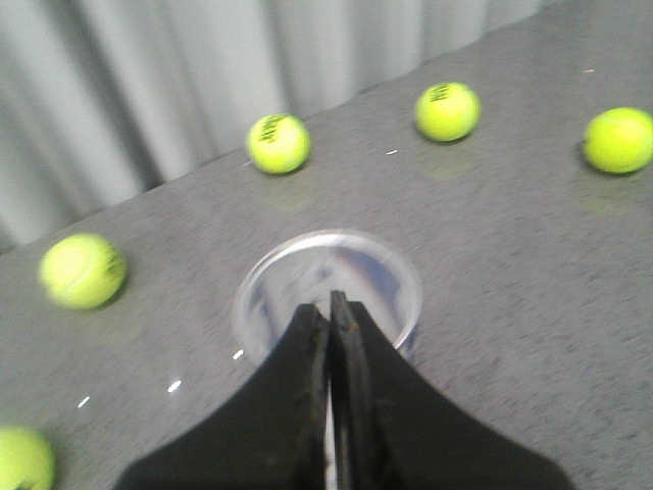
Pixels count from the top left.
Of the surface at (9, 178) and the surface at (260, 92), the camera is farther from the surface at (260, 92).
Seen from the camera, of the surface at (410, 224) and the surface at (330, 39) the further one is the surface at (330, 39).
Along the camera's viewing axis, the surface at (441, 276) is 0.464 metres out.
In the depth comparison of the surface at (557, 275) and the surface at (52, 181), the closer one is the surface at (557, 275).
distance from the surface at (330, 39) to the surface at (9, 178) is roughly 0.394 metres
